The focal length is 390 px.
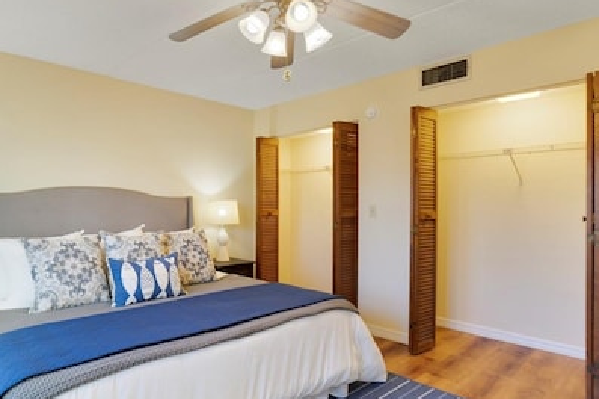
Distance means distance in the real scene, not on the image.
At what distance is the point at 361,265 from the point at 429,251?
2.17 feet

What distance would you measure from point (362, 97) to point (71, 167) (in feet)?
9.27

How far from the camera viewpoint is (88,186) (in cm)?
323

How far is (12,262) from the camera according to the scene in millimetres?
2236

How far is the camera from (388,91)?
3867 mm

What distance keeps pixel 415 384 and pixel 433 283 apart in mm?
1084

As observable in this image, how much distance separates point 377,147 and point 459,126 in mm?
972

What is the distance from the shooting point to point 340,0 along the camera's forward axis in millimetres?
1938

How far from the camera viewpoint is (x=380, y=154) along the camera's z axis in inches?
154

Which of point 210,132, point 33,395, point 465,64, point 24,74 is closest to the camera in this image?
point 33,395

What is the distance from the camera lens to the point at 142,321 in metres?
1.90

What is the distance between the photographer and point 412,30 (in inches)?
116

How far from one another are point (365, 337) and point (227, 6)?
2.28 m

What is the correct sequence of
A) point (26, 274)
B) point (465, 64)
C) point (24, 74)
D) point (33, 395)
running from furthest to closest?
1. point (465, 64)
2. point (24, 74)
3. point (26, 274)
4. point (33, 395)

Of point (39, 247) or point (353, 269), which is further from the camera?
point (353, 269)

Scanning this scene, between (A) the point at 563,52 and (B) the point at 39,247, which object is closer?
(B) the point at 39,247

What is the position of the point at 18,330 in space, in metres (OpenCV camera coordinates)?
(-1.36, 0.63, 1.67)

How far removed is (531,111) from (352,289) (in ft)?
7.55

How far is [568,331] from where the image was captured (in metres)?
3.65

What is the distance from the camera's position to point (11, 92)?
2.82 metres

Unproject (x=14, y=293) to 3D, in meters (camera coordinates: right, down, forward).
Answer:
(-1.79, 0.59, 2.16)

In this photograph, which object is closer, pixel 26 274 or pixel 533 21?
pixel 26 274

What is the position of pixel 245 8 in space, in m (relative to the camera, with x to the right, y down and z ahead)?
(-0.28, -0.94, 1.95)
